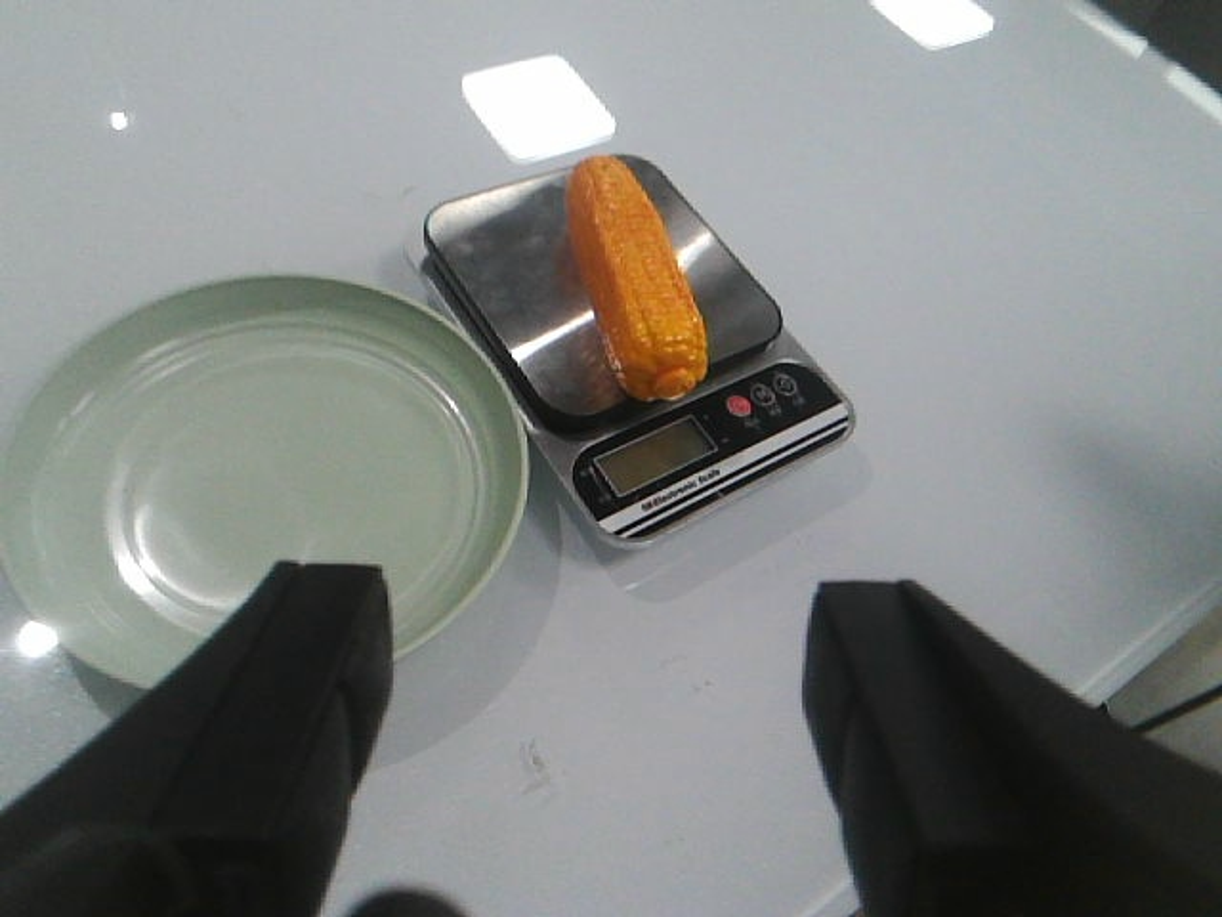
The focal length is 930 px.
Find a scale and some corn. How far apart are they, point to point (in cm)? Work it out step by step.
Scale: at (642, 467), depth ~ 40.5 cm
Corn: at (646, 314), depth ~ 38.8 cm
Offset across the image ~ 6.4 cm
Depth offset = 40.5 - 38.8 = 1.7 cm
Total distance = sqrt(offset across the image**2 + depth offset**2) = sqrt(6.4**2 + 1.7**2) = 6.6 cm
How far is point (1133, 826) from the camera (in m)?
0.067
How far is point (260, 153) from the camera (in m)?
0.517
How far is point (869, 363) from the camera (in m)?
0.501
